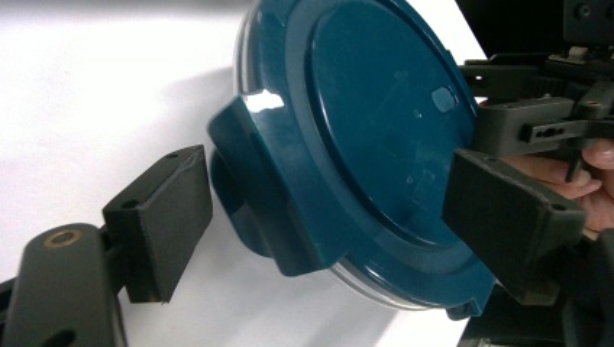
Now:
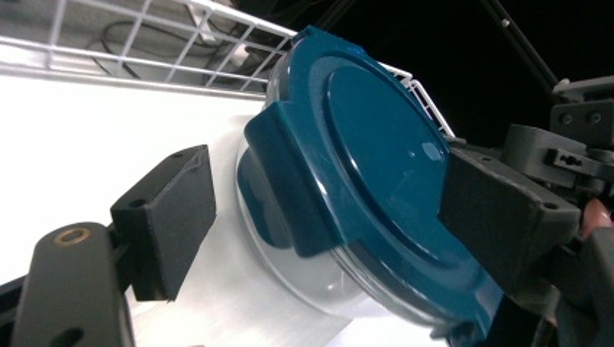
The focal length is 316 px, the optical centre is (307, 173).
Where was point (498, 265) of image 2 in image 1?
on the gripper
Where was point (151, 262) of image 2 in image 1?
on the gripper
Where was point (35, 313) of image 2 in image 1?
on the gripper
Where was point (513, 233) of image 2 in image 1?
on the gripper
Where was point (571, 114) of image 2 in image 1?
moved
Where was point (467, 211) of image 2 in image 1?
on the gripper
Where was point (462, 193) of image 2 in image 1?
on the gripper
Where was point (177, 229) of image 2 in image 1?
on the gripper
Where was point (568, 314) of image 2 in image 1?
on the gripper
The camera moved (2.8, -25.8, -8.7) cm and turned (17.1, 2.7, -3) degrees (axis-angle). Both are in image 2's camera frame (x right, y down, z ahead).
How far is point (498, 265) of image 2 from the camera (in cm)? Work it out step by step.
In image 1: it moves with the camera, so can't triangulate
Estimated depth: about 8.5 cm
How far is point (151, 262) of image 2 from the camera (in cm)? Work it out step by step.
In image 1: it moves with the camera, so can't triangulate
Estimated depth: about 7.4 cm
